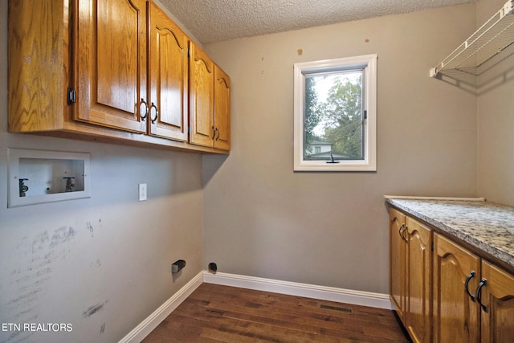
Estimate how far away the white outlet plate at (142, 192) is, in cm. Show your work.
Endpoints: (142, 183), (142, 201)
Actual span ~ 12.7 cm
Span in pixels = 201 - 183 = 18 px
Focal length ~ 210 px
Depth = focal length * actual span / span in pixels = 210 * 12.7 / 18 = 148.2 cm
